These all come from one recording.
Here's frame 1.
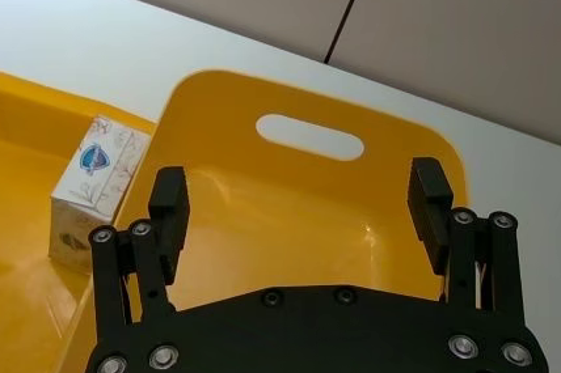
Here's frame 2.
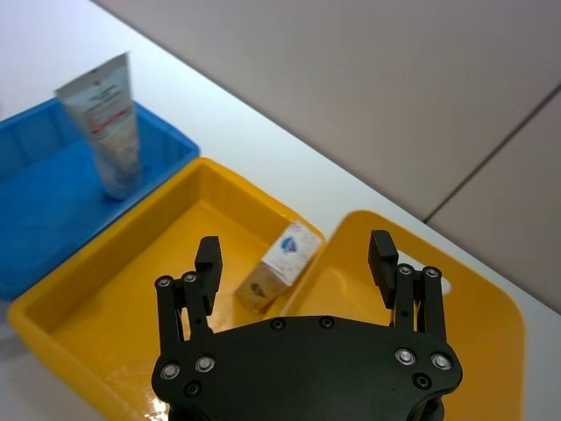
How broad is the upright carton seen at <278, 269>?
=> around 0.035 m
